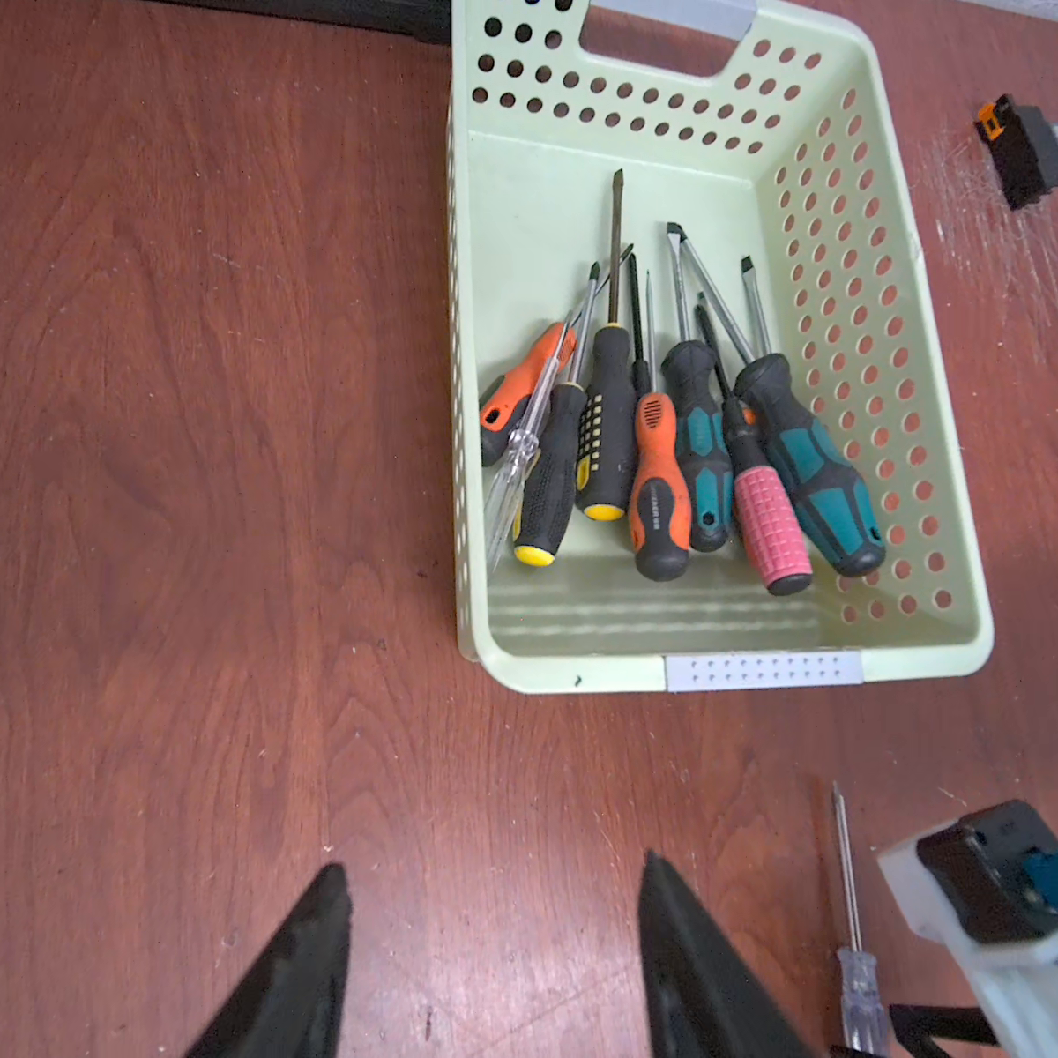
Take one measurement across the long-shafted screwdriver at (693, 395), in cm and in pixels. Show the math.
Physical size ~ 18.2 cm
Endpoints: (672, 223), (713, 550)
Size in the image = sqrt((713 - 672)**2 + (550 - 223)**2) = 330 px
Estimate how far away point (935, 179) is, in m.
0.413
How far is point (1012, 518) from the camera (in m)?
0.361
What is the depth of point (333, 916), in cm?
7.8
